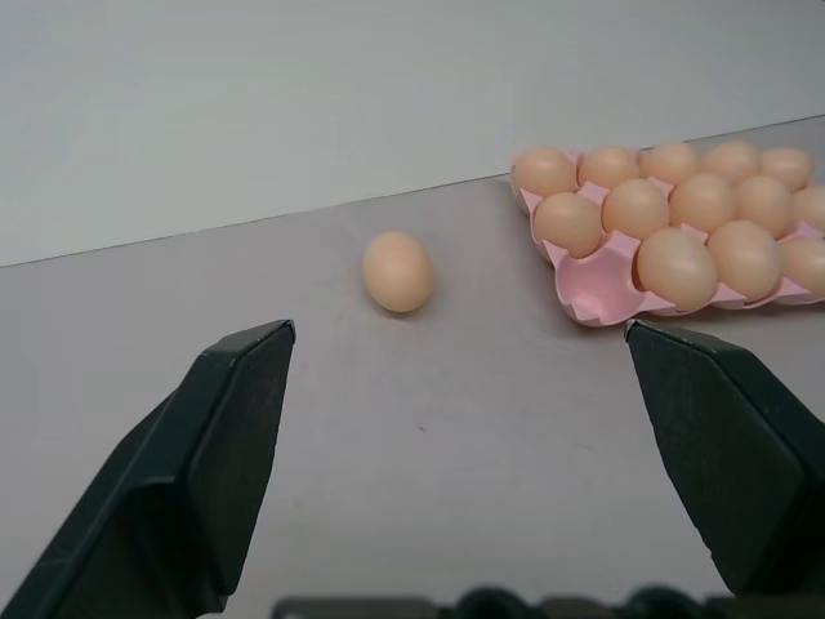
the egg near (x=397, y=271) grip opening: 4 centimeters
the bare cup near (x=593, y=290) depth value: 30 centimeters
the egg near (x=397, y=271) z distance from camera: 27 centimeters
